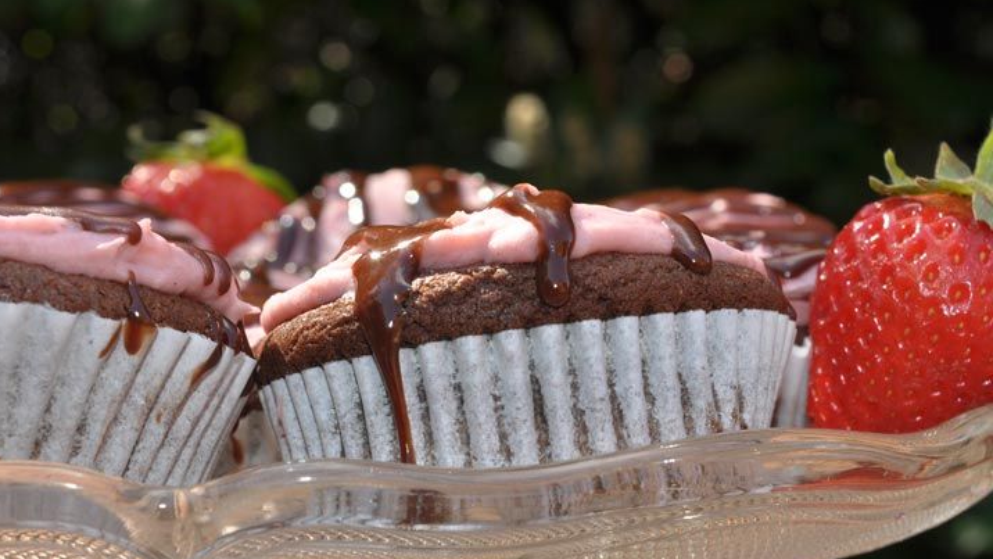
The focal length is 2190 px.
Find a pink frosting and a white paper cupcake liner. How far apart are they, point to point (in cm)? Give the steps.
Pink frosting: at (502, 250), depth ~ 27.0 cm
White paper cupcake liner: at (544, 390), depth ~ 27.7 cm
Gap across the image ~ 1.8 cm
Depth gap = 27.7 - 27.0 = 0.7 cm
Total distance = sqrt(gap across the image**2 + depth gap**2) = sqrt(1.8**2 + 0.7**2) = 1.9 cm
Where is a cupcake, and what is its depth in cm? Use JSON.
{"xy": [522, 339], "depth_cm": 27.3}
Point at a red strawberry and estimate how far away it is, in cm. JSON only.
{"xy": [208, 182], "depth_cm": 39.6}
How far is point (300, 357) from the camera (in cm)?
28.2
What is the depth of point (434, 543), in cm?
23.7
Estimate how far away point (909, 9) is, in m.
0.546
